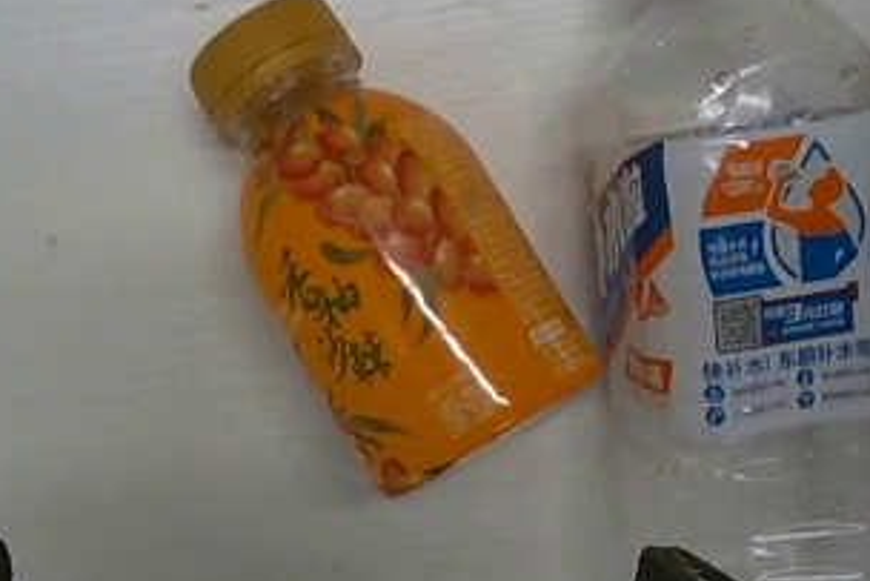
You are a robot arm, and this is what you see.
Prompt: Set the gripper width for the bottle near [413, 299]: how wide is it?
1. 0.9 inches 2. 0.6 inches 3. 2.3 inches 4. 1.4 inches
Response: 3.

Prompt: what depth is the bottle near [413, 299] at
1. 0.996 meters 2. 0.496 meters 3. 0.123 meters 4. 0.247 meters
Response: 4.

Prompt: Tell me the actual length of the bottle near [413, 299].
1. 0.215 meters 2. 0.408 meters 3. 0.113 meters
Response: 3.

